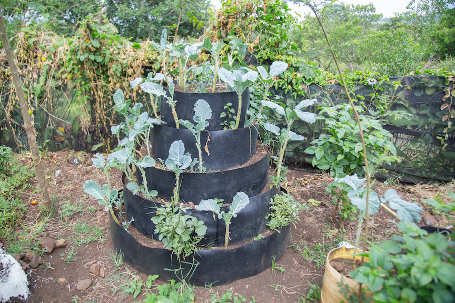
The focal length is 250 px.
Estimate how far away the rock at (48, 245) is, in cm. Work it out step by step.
Endpoints: (39, 240), (54, 248)
Actual size ≈ 14.4 cm
Apparent size = √((54 − 39)² + (248 − 240)²) = 17 px
Distance = focal length × actual size / apparent size = 250 × 14.4 / 17 = 211.8 cm
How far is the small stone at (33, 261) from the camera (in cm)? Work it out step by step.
Endpoints: (37, 256), (31, 268)
Actual size ≈ 11.0 cm
Apparent size = √((37 − 31)² + (268 − 256)²) = 13 px
Distance = focal length × actual size / apparent size = 250 × 11.0 / 13 = 211.5 cm
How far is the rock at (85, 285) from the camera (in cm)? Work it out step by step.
Endpoints: (76, 286), (92, 282)
Actual size ≈ 12.1 cm
Apparent size = √((92 − 76)² + (286 − 282)²) = 16 px
Distance = focal length × actual size / apparent size = 250 × 12.1 / 16 = 189.1 cm
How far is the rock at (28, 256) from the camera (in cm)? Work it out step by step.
Endpoints: (31, 250), (25, 261)
Actual size ≈ 9.9 cm
Apparent size = √((31 − 25)² + (261 − 250)²) = 13 px
Distance = focal length × actual size / apparent size = 250 × 9.9 / 13 = 190.4 cm
